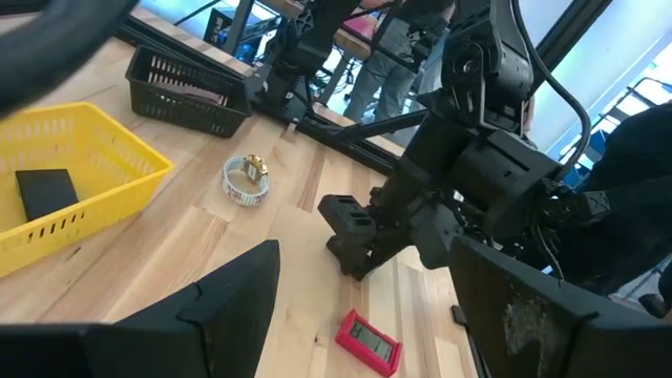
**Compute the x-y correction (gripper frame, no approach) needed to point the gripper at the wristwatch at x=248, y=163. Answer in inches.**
Go 5.0 in left and 2.3 in down.

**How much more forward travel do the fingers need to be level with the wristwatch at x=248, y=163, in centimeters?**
I'd say 32.2 cm.

